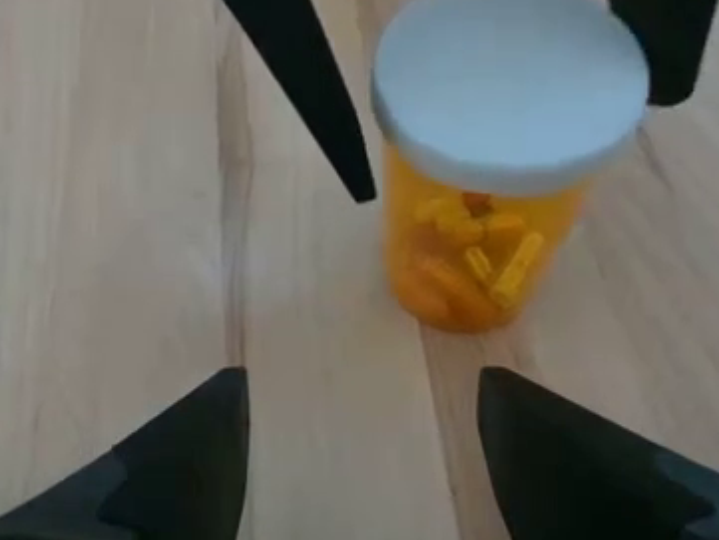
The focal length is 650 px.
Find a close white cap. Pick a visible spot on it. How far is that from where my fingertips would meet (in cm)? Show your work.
Where the fingertips would meet: at (367, 399), depth ≈ 11.0 cm
Close white cap: at (508, 60), depth ≈ 10.5 cm
Forward = object depth - fingertip depth = 10.5 - 11.0 = -0.5 cm
Right of the fingertips ≈ 2.3 cm
Down from the fingertips ≈ -5.6 cm
Total distance = √(forward² + right² + down²) = √((-0.5)² + 2.3² + (-5.6)²) = 6.1 cm
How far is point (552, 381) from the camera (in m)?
0.15
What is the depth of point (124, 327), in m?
0.17
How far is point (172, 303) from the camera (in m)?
0.17
